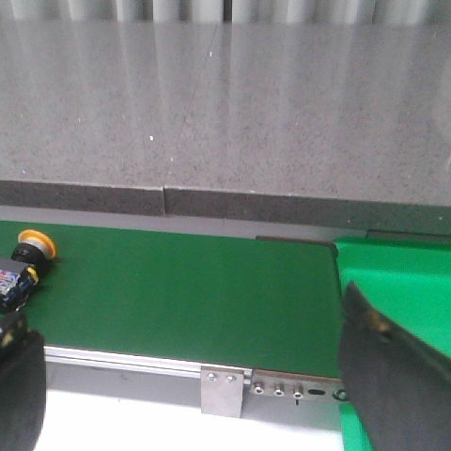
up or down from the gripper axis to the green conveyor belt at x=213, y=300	down
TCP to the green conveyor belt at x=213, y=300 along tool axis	25.8 centimeters
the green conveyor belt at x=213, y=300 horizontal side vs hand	right
